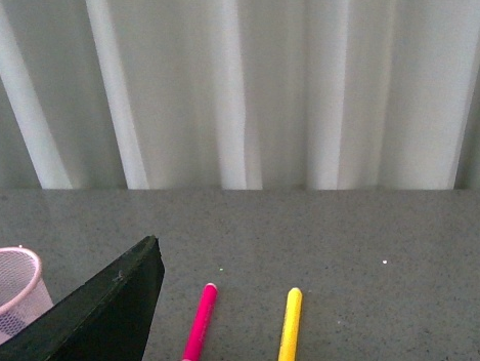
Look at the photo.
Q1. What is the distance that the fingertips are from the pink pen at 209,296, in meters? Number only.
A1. 0.378

